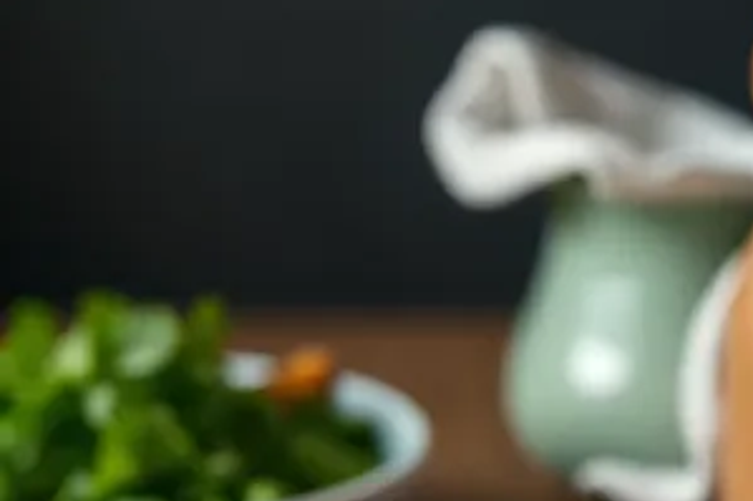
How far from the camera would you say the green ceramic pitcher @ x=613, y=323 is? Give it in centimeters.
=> roughly 133 centimeters
